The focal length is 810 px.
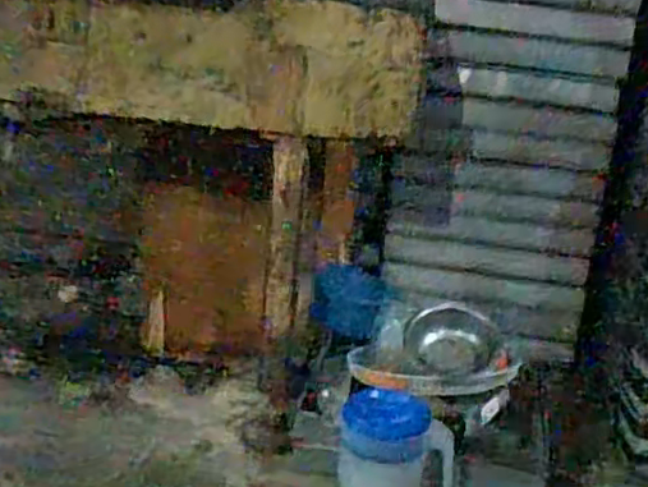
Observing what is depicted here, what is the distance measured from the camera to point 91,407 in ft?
5.082

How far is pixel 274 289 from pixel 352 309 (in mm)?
342

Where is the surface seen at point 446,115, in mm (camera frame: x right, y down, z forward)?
(254, -264, 1646)

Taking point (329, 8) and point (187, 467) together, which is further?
point (187, 467)

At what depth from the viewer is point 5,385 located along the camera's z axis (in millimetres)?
1563

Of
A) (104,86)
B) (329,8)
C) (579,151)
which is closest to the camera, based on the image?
(329,8)

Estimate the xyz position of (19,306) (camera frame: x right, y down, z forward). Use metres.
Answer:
(-0.599, 0.123, 1.648)

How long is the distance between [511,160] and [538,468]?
61.0 centimetres

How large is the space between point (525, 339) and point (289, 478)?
52.3 centimetres

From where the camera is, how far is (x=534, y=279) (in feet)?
5.524

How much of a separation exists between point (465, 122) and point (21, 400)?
3.331ft

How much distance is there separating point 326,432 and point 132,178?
0.645 meters

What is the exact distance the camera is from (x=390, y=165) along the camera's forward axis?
1.695m

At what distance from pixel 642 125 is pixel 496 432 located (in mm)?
640

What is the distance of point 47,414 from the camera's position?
5.004ft

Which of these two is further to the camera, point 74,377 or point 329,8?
point 74,377

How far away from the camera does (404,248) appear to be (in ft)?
5.665

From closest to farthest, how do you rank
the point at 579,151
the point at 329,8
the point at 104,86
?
the point at 329,8, the point at 104,86, the point at 579,151

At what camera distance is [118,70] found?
136.2cm

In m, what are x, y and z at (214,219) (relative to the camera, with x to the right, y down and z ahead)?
(-0.219, -0.049, 1.637)

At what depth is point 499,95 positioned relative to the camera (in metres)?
1.612

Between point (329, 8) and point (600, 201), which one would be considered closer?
point (329, 8)

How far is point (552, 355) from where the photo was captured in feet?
5.041
